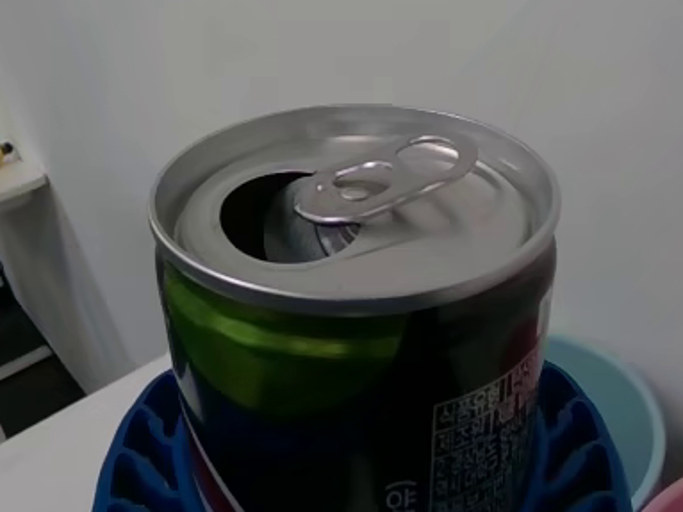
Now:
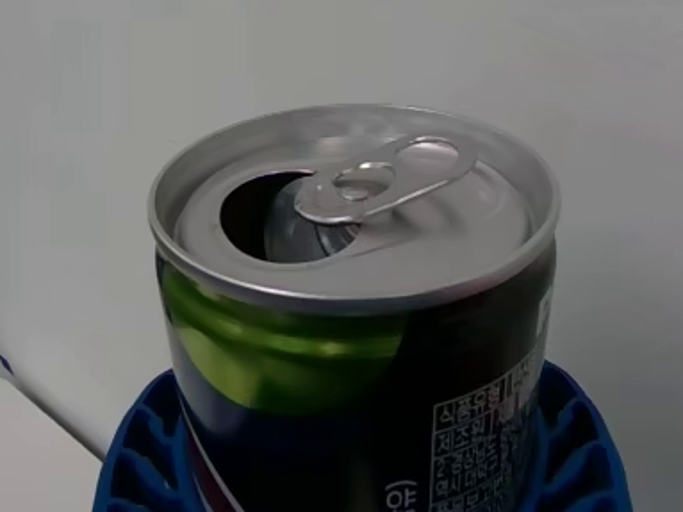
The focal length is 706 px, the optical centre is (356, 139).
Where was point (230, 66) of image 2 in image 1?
[386, 84]
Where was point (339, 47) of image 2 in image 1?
[443, 68]
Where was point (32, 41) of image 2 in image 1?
[263, 79]
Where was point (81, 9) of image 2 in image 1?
[297, 57]
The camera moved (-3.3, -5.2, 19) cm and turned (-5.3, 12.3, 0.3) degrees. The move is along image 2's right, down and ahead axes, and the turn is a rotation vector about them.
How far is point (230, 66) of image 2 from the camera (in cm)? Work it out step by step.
In image 1: (386, 84)
Lens distortion: small
With the camera's turn undone = (386, 84) rotated by (5.3, -12.3, -0.3) degrees = (232, 16)
Parallax in y = 16 - 66 = -50 px
Pixels from centre = 16 - 139 = -123 px
Depth = (focal length * move down - pixels from centre * move ahead) / parallax = (706 * (-5.2) - (-123) * 19) / (-50) = (-3671.2 - (-2337)) / (-50) = -1334.2 / (-50) = 26.7 cm
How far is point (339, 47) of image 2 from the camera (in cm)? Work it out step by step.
In image 1: (443, 68)
Lens distortion: small
With the camera's turn undone = (443, 68) rotated by (5.3, -12.3, -0.3) degrees = (290, 1)
Parallax in x = 290 - 339 = -49 px
Pixels from centre = 290 - 356 = -66 px
Depth = (focal length * move right - pixels from centre * move ahead) / parallax = (706 * (-3.3) - (-66) * 19) / (-49) = (-2329.8 - (-1254)) / (-49) = -1075.8 / (-49) = 22.0 cm
